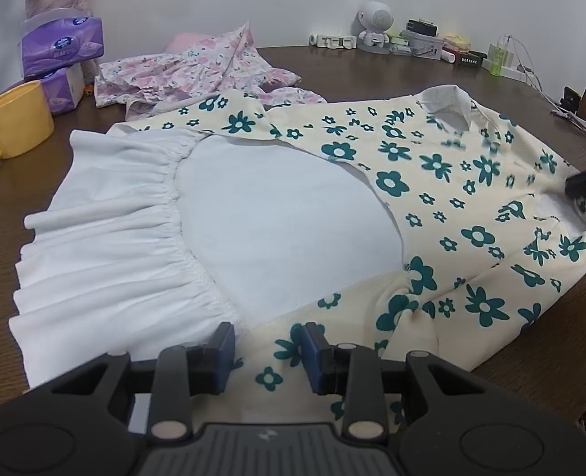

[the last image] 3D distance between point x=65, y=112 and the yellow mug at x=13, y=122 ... 12.1 centimeters
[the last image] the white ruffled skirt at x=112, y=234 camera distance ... 21.1 centimeters
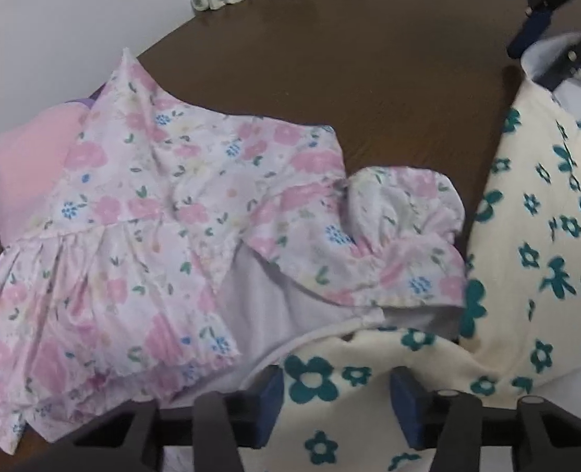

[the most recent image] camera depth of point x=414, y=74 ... 29.4 centimeters
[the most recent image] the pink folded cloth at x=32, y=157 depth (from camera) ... 24.6 centimeters
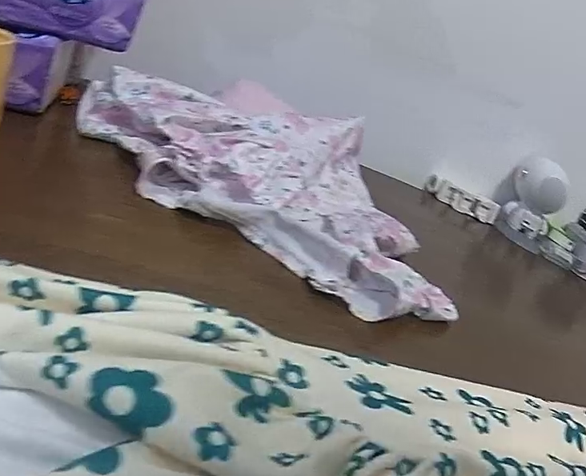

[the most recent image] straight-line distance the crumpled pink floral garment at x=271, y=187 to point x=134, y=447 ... 32.9 centimeters
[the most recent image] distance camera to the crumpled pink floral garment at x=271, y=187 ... 48.2 centimeters
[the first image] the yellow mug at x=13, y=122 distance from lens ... 29.2 centimeters
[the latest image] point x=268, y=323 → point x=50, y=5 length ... 33.7 centimeters
